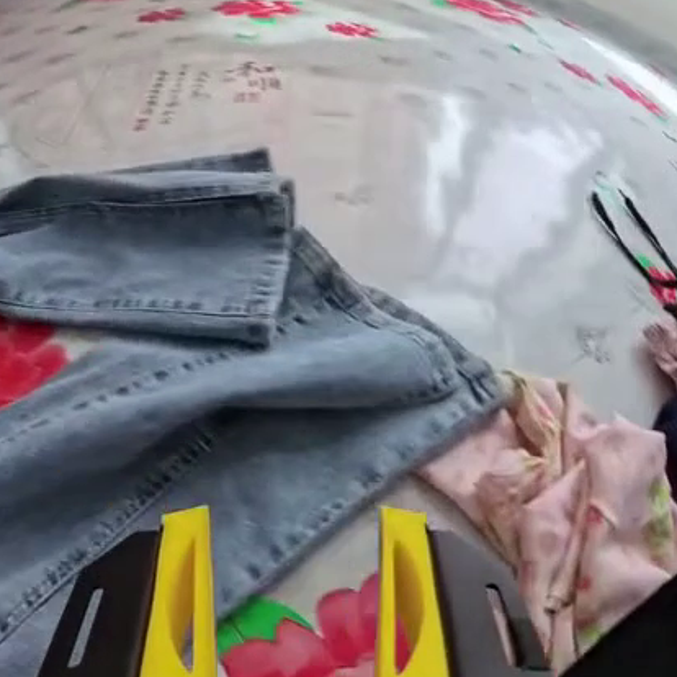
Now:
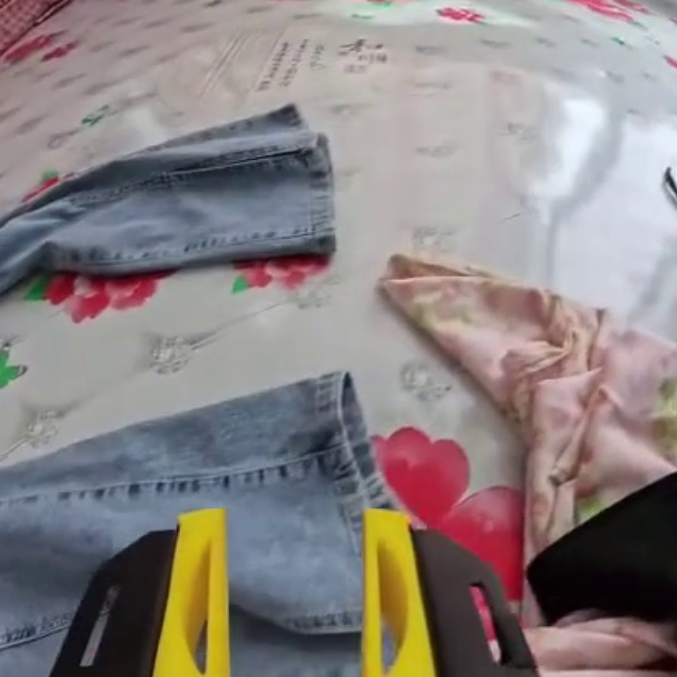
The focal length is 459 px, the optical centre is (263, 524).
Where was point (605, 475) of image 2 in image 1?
[604, 600]
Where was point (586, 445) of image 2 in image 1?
[581, 570]
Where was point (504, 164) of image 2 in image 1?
[430, 207]
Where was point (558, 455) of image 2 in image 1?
[552, 583]
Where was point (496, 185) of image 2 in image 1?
[426, 236]
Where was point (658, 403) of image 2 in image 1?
[647, 505]
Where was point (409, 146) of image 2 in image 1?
[321, 192]
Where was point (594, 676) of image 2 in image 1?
out of view
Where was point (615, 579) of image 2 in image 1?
out of view
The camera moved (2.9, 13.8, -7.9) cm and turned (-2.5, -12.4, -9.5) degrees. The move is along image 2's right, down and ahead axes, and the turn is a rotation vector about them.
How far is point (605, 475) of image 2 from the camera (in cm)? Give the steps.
Match in image 1: (604, 600)
Lens distortion: too large to triangulate
Depth ≈ 32.1 cm
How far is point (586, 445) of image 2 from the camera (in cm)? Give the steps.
Match in image 1: (581, 570)
Lens distortion: too large to triangulate
Depth ≈ 33.2 cm
